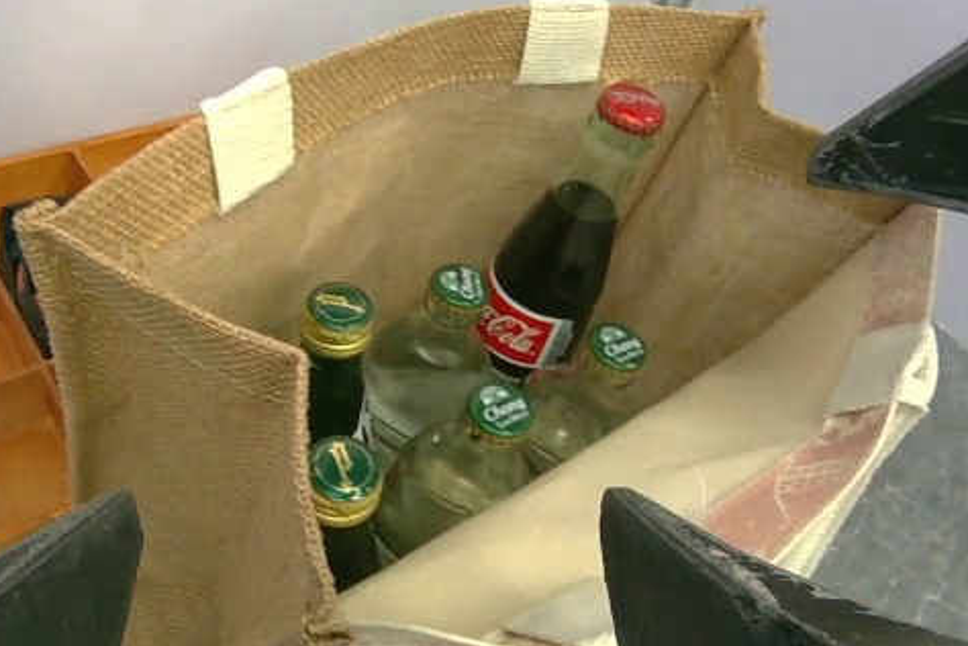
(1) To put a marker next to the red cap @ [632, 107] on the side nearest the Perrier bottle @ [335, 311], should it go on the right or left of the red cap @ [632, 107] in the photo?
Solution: left
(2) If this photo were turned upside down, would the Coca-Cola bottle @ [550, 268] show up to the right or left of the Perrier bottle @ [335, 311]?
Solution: left
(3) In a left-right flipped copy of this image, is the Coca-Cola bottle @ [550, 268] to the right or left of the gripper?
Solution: left
